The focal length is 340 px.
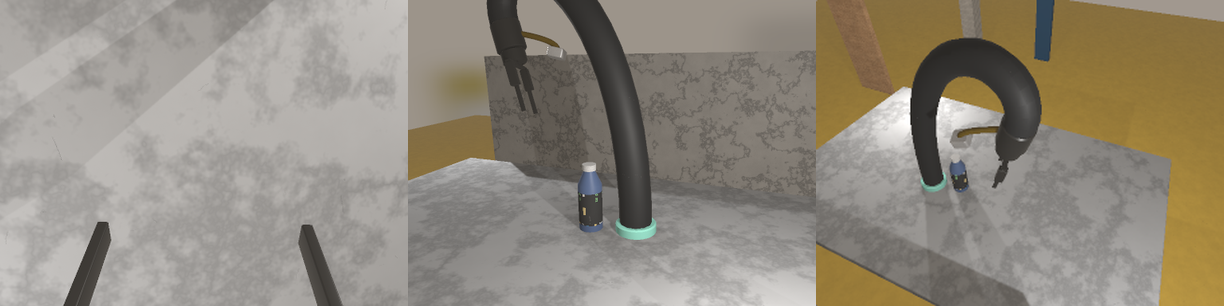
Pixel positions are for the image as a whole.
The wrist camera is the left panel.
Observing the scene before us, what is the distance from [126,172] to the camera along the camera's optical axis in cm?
37.3

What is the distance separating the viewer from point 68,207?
368 mm

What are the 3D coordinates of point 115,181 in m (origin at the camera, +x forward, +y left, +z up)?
(0.373, 0.096, -0.030)

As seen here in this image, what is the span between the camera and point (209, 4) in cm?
35.3

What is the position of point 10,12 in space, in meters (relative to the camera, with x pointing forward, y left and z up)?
(0.315, 0.177, 0.129)

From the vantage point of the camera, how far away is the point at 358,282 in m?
0.484

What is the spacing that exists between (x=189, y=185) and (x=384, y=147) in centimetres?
25.7

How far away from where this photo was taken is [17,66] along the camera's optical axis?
0.326m

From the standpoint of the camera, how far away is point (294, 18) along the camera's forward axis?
37.7 centimetres

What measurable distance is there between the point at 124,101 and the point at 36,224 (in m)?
0.160

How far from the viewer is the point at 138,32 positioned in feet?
1.127

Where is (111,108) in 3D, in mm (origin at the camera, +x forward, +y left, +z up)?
(354, 96, 46)

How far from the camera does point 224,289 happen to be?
43.6 centimetres

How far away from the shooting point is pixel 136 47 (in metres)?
0.347
